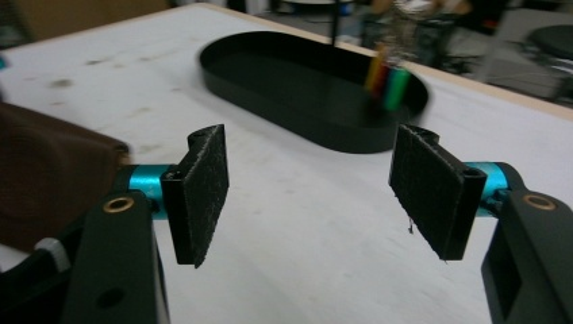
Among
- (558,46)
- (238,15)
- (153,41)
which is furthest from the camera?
(558,46)

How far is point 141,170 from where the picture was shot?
0.086m

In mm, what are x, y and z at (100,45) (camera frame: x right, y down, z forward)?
(-308, -193, 483)

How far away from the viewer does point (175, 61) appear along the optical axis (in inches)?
16.99

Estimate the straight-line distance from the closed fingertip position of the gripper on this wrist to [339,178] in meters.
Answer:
0.145

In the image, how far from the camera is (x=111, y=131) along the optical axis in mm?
305

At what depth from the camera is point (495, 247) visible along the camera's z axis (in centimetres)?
7.2

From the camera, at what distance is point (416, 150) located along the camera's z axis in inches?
3.67

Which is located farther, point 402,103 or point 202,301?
point 402,103

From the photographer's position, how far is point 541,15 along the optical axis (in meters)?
1.309

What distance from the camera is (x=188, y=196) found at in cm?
7.4

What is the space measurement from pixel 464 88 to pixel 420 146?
0.343m

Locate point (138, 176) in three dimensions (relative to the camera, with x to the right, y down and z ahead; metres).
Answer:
(-0.042, 0.004, 0.084)

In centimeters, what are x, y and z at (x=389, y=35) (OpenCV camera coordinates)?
(9.8, -12.0, 27.8)

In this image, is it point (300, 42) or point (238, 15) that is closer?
point (300, 42)

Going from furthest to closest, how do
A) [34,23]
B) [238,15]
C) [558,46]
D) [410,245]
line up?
[34,23] > [558,46] > [238,15] > [410,245]

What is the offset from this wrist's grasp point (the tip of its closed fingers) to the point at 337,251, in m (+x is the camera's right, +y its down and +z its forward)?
(0.026, 0.055, 0.089)

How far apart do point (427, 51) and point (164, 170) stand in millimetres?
1738

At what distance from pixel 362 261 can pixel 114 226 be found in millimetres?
168

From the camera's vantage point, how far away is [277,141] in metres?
0.290

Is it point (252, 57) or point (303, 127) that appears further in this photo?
point (252, 57)

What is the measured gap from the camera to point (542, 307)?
5.1 cm

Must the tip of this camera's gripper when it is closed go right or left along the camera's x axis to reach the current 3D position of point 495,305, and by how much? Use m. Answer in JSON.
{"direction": "right", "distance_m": 0.040}

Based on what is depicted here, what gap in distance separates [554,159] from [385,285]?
21.8cm

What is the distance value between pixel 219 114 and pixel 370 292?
0.774ft

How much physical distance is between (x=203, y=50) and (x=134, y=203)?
0.364 m

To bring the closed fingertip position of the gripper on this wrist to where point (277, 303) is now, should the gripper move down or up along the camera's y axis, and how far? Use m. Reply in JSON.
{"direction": "down", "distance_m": 0.079}
